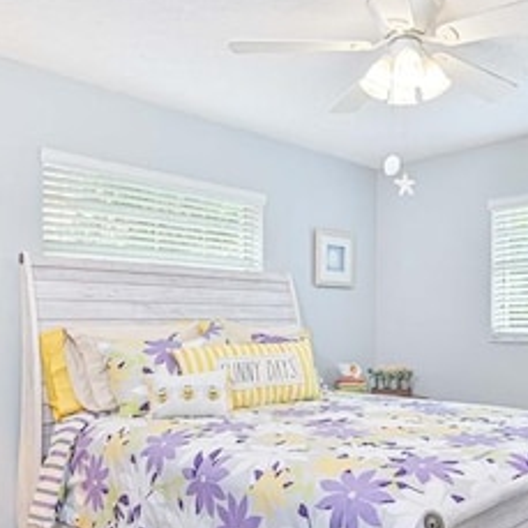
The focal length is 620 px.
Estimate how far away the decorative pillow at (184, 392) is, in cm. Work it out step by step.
Endpoints: (148, 397), (229, 393)
Physical span: about 38.6 cm
Span in pixels = sqrt((229 - 148)^2 + (397 - 393)^2) = 81 px
Depth = focal length * physical span / span in pixels = 620 * 38.6 / 81 = 295.5 cm
